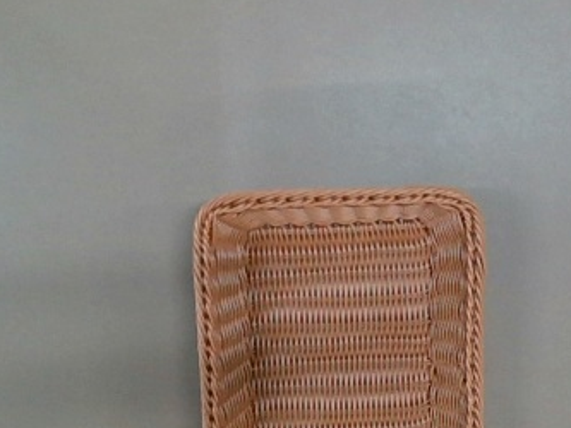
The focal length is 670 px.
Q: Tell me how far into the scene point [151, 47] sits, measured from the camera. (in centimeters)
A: About 61.0 centimeters
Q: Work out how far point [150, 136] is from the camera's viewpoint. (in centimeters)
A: About 61.6 centimeters
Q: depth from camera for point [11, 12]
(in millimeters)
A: About 618 millimeters
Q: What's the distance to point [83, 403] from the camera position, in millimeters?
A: About 639 millimeters
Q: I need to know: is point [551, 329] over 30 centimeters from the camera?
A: Yes
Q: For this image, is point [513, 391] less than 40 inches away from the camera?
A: Yes
